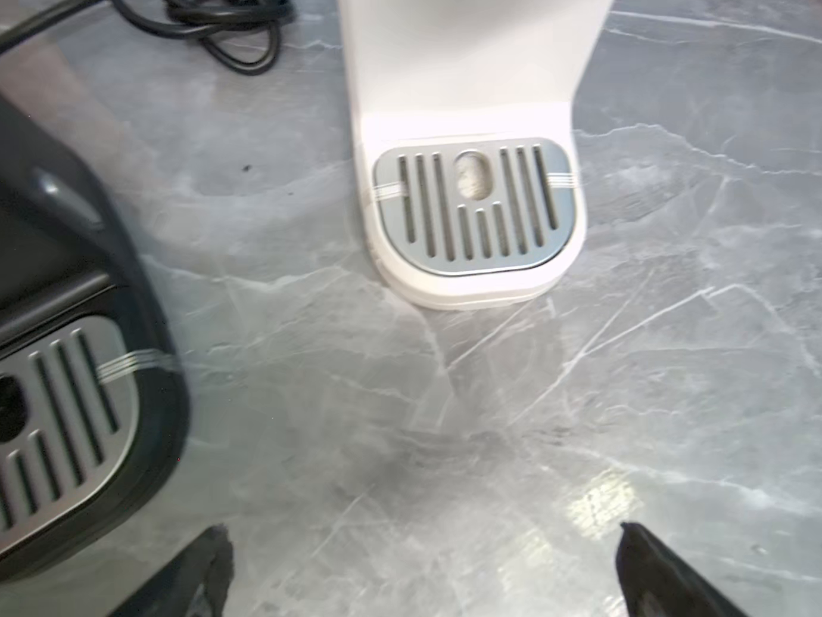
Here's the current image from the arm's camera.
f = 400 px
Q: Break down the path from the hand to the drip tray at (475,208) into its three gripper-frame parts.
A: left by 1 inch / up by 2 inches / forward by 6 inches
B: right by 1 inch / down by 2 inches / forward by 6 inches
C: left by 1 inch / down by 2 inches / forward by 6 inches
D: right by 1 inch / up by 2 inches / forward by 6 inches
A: D
